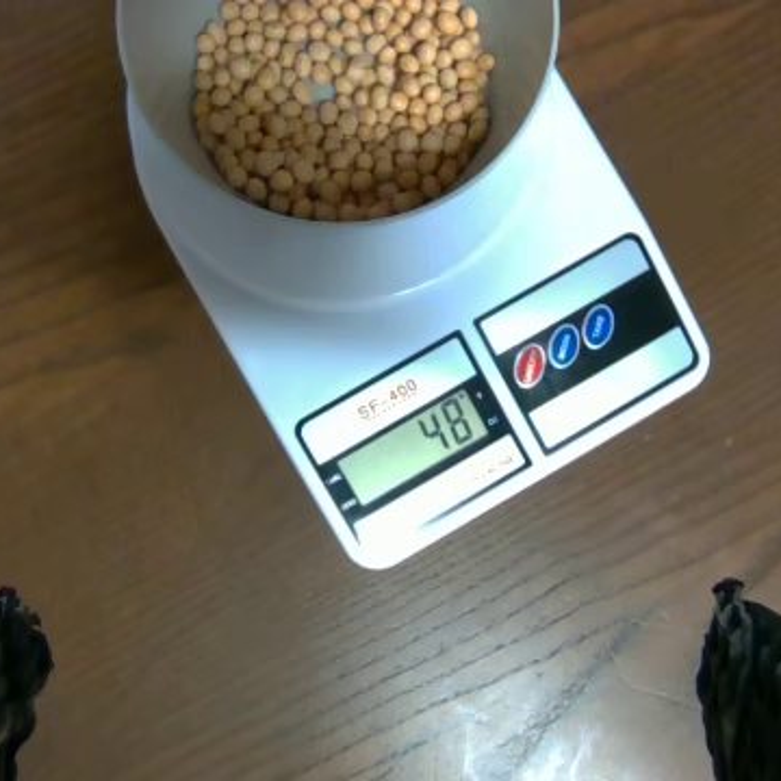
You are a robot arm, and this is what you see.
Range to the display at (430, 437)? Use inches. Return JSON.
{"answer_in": 9.8}
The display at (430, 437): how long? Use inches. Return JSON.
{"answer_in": 2.0}
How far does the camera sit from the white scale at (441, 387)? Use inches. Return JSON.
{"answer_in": 9.8}
